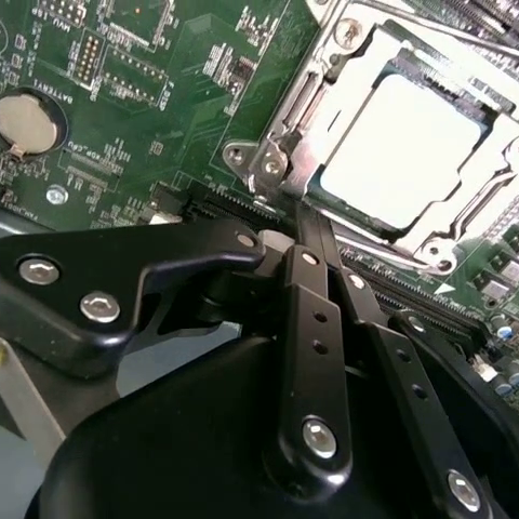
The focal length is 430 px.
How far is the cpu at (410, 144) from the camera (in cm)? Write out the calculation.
Real size ≈ 4.4 cm
Edge pixels: (365, 214), (441, 98)
Size in the image = sqrt((441 - 365)^2 + (214 - 98)^2) = 139 px
Distance from the camera = focal length * real size / size in the image = 430 * 4.4 / 139 = 13.6 cm
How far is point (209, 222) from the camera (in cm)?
11.1
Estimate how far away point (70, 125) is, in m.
0.15
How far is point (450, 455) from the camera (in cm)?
7.0
